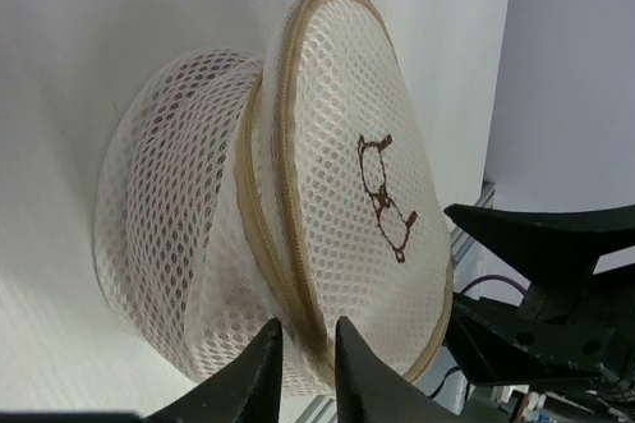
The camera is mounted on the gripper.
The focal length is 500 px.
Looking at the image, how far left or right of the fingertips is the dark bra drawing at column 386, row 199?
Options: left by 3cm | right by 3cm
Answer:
right by 3cm
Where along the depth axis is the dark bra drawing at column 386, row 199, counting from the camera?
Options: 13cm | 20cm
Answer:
20cm
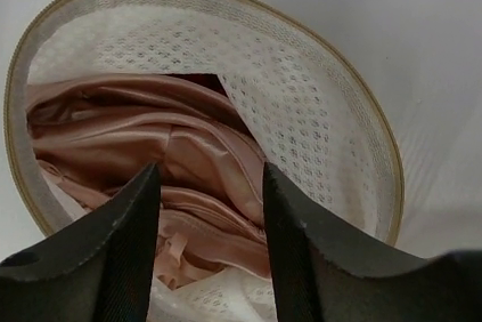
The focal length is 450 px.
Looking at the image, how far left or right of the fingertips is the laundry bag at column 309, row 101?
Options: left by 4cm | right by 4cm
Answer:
right by 4cm
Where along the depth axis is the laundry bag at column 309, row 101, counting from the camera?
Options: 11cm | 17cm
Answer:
17cm
